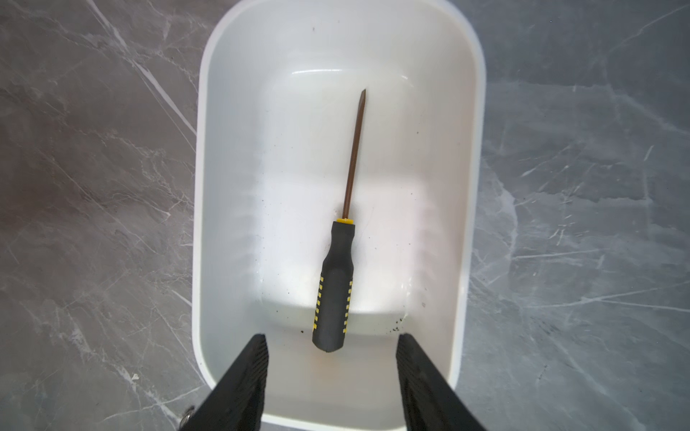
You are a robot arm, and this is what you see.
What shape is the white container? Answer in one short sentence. It is a rectangle with rounded corners.
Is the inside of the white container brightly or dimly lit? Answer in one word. Brightly
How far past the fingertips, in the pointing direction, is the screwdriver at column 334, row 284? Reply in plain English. The axial distance from the jaws to the screwdriver at column 334, row 284 is 75 mm.
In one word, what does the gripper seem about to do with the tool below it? Grasping
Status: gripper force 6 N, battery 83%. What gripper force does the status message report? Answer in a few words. 6 N
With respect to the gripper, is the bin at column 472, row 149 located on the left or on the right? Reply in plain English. With the gripper as reference, the bin at column 472, row 149 sits to the right.
